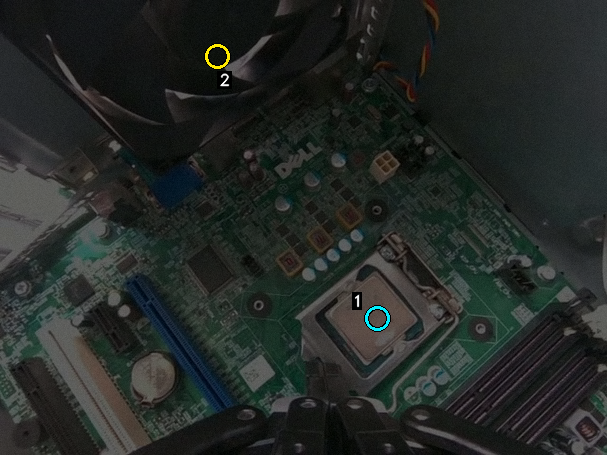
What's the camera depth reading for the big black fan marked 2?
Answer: 10.5 cm
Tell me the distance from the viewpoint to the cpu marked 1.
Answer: 16.7 cm
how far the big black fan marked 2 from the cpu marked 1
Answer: 12.2 cm
